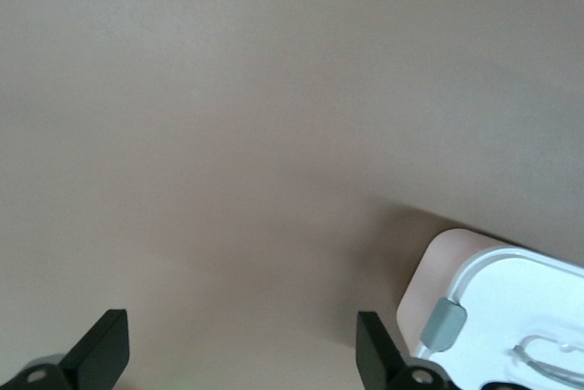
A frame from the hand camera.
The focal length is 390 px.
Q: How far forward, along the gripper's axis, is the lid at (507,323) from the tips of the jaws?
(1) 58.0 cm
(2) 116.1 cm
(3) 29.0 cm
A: 3
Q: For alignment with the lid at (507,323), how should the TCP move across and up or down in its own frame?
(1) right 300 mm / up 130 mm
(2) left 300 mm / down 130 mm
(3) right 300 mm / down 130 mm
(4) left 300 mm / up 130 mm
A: 3
